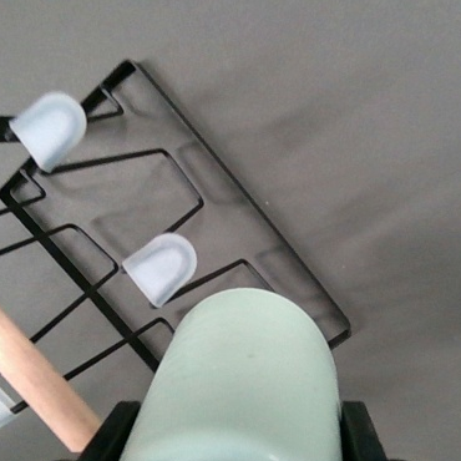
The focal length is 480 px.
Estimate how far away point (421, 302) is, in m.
0.32
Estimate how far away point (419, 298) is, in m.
0.32
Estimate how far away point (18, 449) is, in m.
0.38
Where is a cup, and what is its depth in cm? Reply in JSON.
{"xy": [236, 432], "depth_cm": 11.4}
